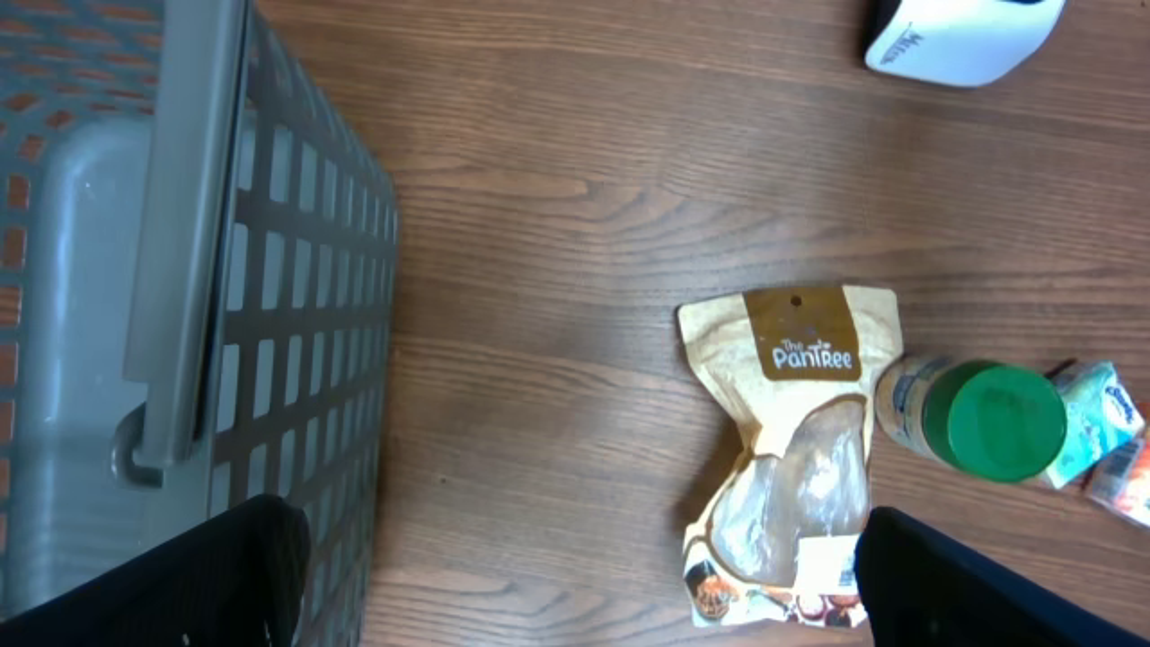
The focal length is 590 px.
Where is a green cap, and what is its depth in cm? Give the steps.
Position in the image: (996, 410)
Endpoints: (981, 477), (1008, 367)
Size in the image = √((1008 - 981)² + (477 - 367)²) = 113 px
Physical size ≈ 6.3 cm
Distance = focal length × physical size / size in the image = 590 × 6.3 / 113 = 32.9 cm
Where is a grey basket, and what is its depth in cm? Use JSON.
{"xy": [202, 221], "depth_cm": 13.2}
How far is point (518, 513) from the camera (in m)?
0.411
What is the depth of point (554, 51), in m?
0.403
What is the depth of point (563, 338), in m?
0.407
